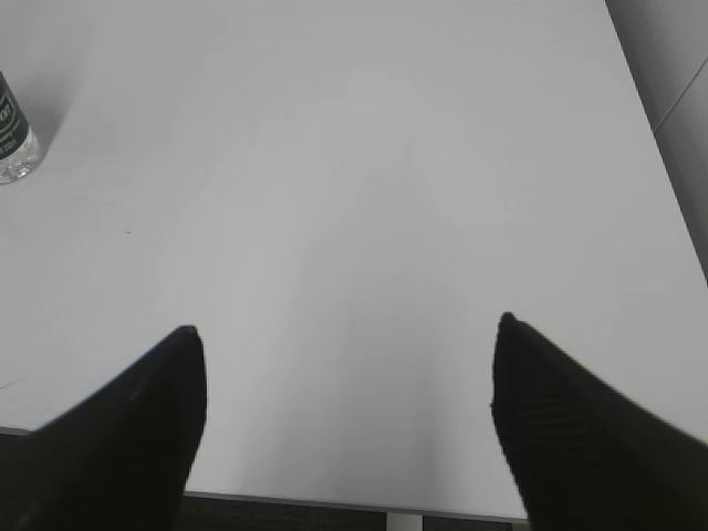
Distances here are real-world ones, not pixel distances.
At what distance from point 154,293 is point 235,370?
7.8cm

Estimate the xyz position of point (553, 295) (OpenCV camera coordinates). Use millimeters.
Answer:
(142, 36, 391)

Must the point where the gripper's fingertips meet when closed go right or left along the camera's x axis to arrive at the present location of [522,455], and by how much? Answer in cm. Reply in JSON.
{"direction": "right", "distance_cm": 3.3}

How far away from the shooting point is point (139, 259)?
1.230ft

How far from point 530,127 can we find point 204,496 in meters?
0.391

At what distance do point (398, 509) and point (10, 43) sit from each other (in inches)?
19.62

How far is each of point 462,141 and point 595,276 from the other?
157 mm

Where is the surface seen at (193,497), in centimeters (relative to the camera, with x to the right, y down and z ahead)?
(-9.0, 13.8, 30.0)

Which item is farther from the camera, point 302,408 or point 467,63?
point 467,63

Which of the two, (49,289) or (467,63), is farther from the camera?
(467,63)

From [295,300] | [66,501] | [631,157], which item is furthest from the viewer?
[631,157]

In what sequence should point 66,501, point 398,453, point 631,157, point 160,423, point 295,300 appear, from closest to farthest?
point 66,501
point 160,423
point 398,453
point 295,300
point 631,157

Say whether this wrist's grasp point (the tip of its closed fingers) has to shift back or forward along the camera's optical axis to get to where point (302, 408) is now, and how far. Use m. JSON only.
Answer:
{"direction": "forward", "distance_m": 0.207}

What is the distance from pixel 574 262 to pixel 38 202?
0.395 m

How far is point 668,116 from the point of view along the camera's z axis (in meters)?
0.526

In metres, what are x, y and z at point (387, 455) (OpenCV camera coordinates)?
(0.018, 0.123, 0.318)

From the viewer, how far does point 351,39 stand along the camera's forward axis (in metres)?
0.538

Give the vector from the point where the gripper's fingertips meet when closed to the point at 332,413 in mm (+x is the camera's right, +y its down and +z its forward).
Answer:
(-13, 76, 207)

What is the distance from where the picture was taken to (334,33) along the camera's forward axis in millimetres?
541

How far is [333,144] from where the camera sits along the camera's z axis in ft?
1.494

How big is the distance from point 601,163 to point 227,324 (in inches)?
13.46

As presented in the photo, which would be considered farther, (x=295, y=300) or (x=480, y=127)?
(x=480, y=127)

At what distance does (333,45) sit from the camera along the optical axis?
1.738 ft

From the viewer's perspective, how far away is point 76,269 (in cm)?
36.6

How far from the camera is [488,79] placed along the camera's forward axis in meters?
0.524

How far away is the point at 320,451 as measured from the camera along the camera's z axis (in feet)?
1.035

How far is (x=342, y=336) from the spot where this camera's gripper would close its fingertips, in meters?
0.239
